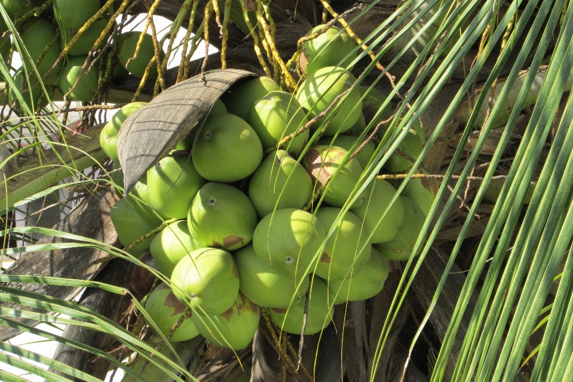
At what distance from the camera does the bunch of green coconuts at 265,209 appear?
About 206cm.
i need the depth for the green fruit at 266,282
About 204cm.
Which object lies further away from the lens, the spot at 91,211 or the spot at 296,187?
The spot at 91,211.
